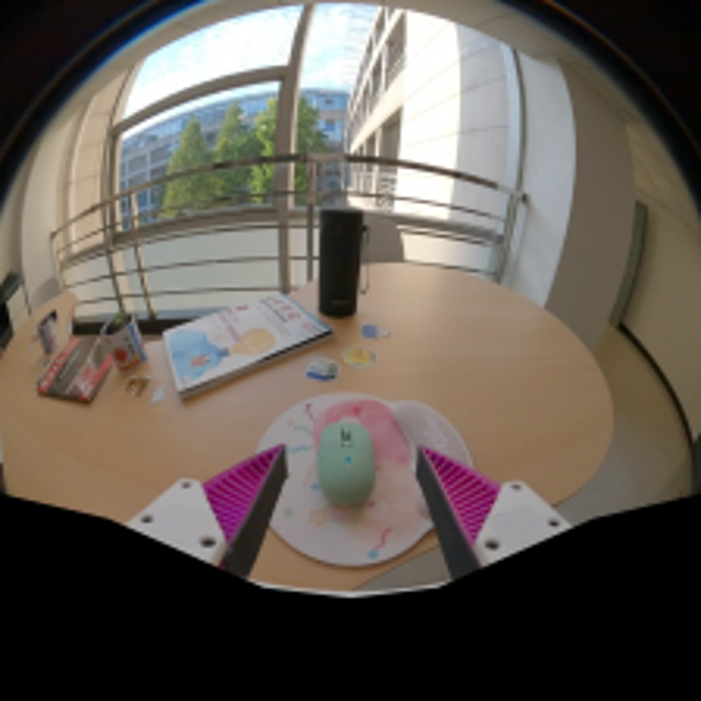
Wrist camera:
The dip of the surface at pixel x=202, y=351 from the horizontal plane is 1 deg.
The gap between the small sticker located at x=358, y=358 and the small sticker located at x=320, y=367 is 0.9 inches.
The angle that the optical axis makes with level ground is 36 deg.
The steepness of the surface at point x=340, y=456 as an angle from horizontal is 13 deg.
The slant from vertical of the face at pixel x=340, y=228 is 5 deg.
